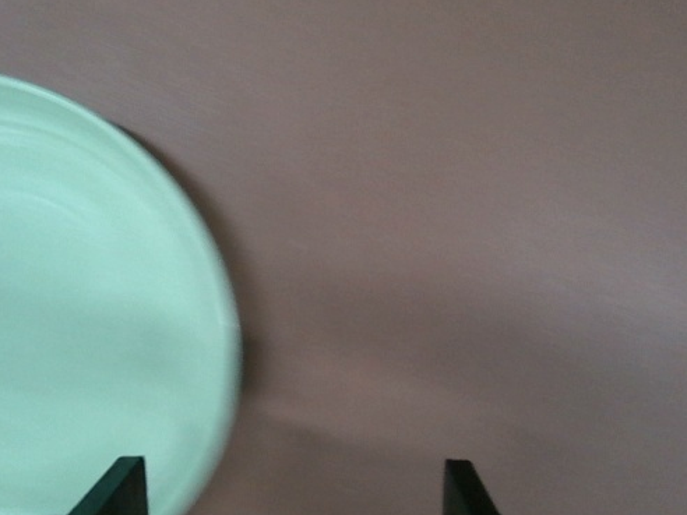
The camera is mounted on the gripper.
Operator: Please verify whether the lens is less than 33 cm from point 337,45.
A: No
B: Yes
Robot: B
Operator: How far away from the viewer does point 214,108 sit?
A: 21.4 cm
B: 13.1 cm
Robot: A
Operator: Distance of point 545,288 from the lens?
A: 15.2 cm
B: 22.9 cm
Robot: B
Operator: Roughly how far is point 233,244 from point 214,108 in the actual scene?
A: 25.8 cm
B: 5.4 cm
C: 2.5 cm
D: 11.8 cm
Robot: B
